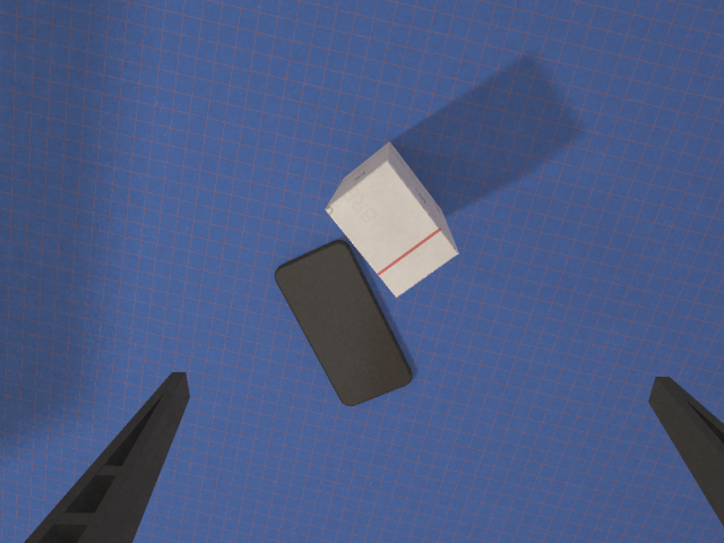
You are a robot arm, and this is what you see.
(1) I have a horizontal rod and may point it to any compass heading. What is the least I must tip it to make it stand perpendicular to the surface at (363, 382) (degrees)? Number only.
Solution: 90
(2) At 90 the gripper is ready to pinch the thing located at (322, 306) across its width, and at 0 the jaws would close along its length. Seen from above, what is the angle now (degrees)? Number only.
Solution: 64
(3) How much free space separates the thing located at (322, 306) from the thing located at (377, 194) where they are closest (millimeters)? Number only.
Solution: 32
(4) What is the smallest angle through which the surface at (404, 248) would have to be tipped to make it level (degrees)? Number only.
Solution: 0
